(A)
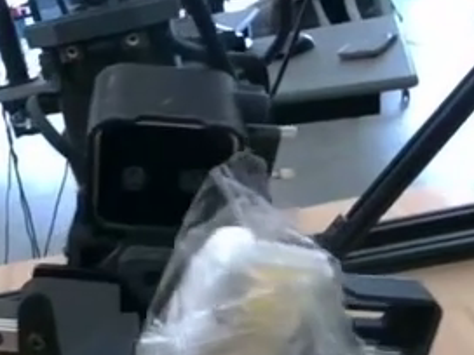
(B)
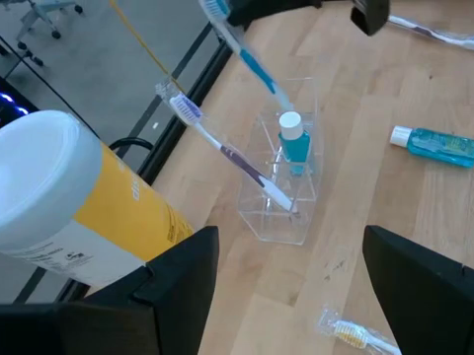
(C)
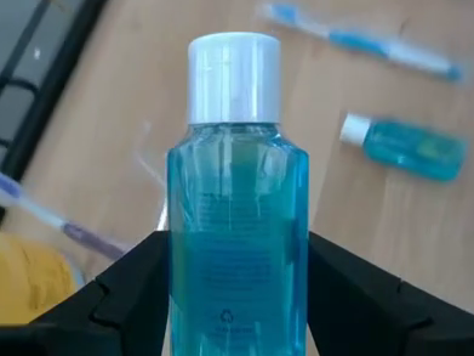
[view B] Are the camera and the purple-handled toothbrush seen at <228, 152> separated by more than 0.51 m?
No.
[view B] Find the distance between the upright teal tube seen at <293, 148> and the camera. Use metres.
Estimated at 0.350 m.
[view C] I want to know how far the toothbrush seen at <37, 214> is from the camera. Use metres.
0.378 m from the camera.
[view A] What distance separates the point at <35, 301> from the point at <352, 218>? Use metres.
Straight line: 0.443 m.
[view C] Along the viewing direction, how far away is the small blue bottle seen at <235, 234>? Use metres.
About 0.094 m.
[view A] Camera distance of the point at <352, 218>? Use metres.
0.568 m or so.
